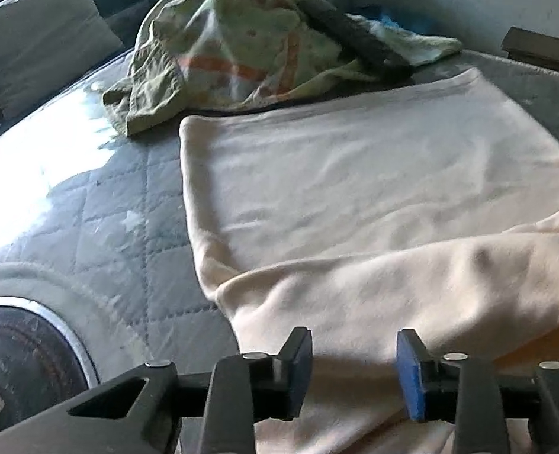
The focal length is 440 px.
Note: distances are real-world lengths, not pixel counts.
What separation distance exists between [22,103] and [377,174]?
168.5 cm

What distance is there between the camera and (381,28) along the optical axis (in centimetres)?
46.7

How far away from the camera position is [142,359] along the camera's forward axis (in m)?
0.22

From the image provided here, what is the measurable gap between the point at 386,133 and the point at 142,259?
0.665 feet

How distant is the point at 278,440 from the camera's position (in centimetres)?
15.7

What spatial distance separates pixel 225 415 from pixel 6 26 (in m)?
1.88

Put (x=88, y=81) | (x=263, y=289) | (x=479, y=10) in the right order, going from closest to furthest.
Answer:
(x=263, y=289), (x=88, y=81), (x=479, y=10)

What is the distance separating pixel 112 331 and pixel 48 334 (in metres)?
0.05

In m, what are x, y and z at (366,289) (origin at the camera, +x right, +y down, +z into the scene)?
(0.039, 0.028, 0.195)

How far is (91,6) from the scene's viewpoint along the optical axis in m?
1.64

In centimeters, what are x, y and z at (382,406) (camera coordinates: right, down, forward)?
(3.8, 7.0, 15.7)

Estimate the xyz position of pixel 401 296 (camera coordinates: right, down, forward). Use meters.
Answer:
(0.053, 0.031, 0.186)

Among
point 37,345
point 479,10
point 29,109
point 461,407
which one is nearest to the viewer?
point 461,407

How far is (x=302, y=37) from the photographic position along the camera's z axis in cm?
41.3

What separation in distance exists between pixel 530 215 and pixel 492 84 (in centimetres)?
17.3

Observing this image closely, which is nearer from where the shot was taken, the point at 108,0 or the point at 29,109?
the point at 29,109

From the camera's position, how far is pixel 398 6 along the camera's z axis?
149.8 centimetres

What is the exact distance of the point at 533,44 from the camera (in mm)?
1173

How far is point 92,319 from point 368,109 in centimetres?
26.8

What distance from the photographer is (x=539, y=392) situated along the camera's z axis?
3.08 inches

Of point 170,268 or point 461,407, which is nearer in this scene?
point 461,407

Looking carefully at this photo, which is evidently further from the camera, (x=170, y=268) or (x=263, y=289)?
(x=170, y=268)

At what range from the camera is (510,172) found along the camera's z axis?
0.907ft
